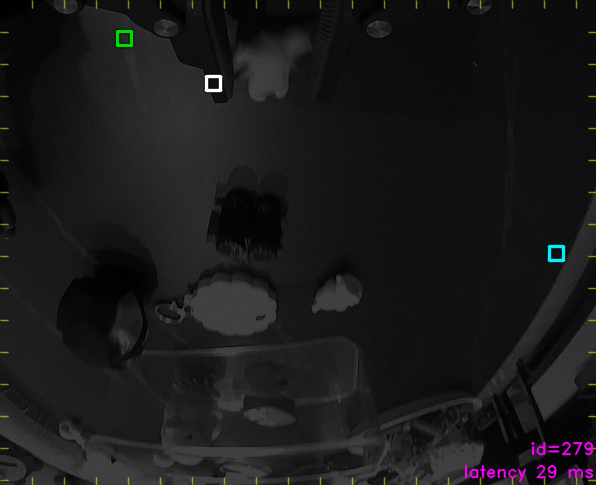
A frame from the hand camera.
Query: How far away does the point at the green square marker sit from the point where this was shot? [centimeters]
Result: 11
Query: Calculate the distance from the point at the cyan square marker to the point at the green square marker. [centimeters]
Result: 36
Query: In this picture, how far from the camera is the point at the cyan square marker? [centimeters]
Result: 24
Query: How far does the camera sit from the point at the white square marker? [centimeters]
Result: 10
